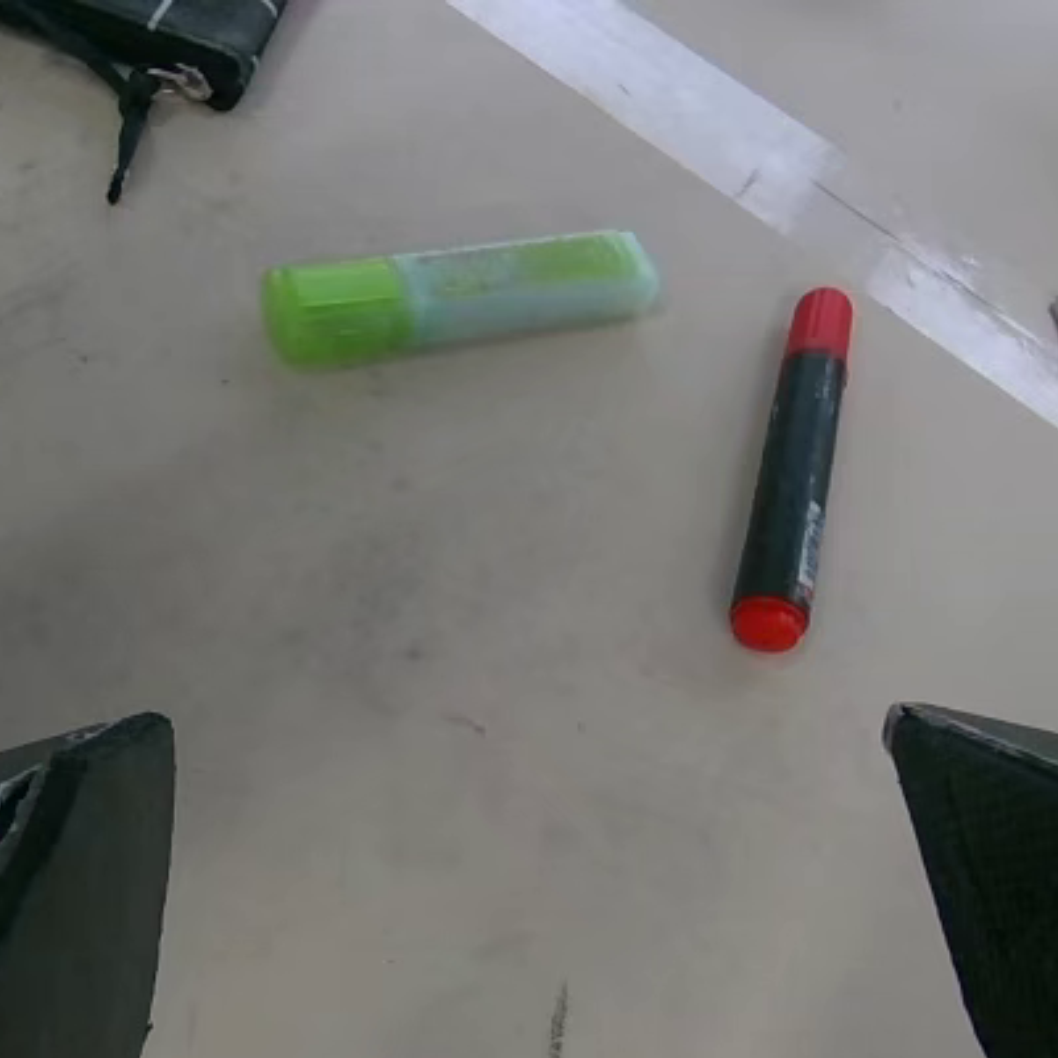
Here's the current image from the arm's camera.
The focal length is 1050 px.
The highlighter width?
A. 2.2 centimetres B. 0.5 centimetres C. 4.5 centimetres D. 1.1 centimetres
A
